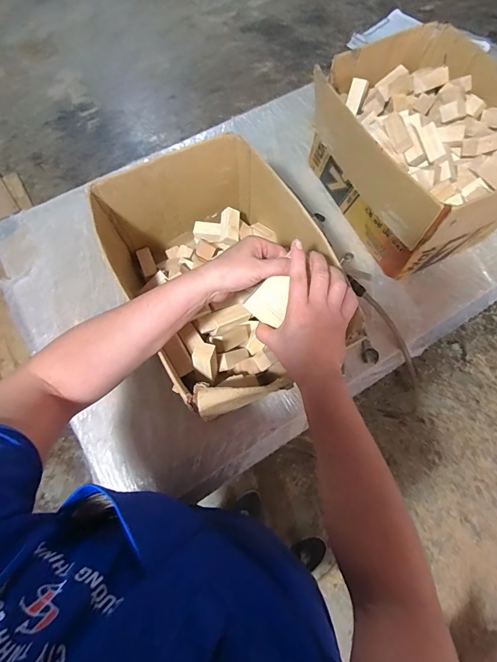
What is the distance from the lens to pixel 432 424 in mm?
1418

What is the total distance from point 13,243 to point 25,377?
54.8 centimetres

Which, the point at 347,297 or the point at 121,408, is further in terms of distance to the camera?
the point at 121,408

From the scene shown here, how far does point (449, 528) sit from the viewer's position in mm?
1271

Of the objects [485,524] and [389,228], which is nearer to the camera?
[389,228]

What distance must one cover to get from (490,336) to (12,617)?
1.781m

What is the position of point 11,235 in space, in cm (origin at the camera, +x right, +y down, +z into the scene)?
(-50.6, -20.3, 77.5)

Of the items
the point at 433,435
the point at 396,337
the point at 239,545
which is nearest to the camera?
the point at 239,545

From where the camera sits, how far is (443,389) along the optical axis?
1419mm

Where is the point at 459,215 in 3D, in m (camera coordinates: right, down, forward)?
(0.314, -0.172, 0.543)

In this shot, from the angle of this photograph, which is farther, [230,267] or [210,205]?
[210,205]

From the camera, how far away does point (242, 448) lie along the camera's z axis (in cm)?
60.8

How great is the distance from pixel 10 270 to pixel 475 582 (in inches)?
63.00

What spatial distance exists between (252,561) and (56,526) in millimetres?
162

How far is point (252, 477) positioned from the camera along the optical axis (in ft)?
4.190

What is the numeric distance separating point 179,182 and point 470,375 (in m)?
1.422

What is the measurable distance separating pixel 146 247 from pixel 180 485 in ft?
1.413

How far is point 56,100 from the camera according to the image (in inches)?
78.00

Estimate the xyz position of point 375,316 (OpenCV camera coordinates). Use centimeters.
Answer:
(24.3, -2.8, 69.5)

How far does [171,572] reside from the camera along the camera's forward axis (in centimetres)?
24.7

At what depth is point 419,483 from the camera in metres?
1.319

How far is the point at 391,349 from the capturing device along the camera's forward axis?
0.681m

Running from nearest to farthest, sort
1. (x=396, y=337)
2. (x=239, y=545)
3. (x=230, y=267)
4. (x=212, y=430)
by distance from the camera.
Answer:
(x=239, y=545) < (x=230, y=267) < (x=212, y=430) < (x=396, y=337)
